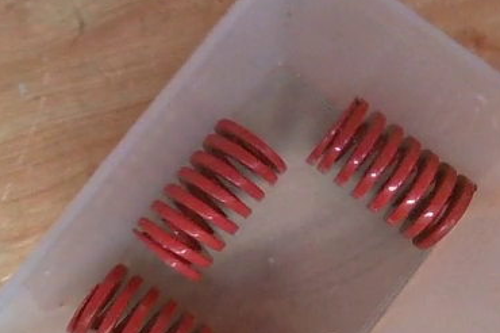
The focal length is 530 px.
Q1. Can I get the width of the red coil spring located at (425, 194)?
A1. ~0.027 meters

Q2. Please tell me the depth of the translucent bin located at (314, 38) as seen from the camera.
A2. ~0.174 meters

Q3. What is the real-world size of the red coil spring located at (425, 194) at its longest?
A3. ~0.050 meters

Q4. Estimate the distance between the camera and the red coil spring located at (425, 194).
A4. ~0.175 meters

